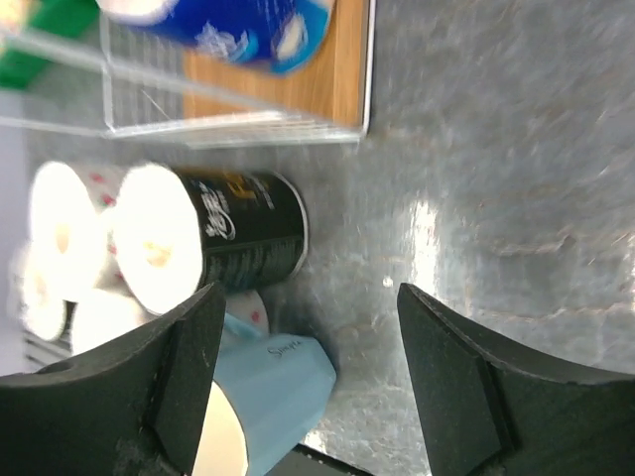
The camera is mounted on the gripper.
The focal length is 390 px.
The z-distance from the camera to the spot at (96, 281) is 0.293 m.
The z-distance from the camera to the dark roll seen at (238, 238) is 0.242 m.
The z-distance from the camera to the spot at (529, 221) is 0.217 m.
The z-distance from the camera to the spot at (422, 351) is 0.118 m.
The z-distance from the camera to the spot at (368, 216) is 0.274 m.
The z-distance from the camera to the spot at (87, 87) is 0.485 m.
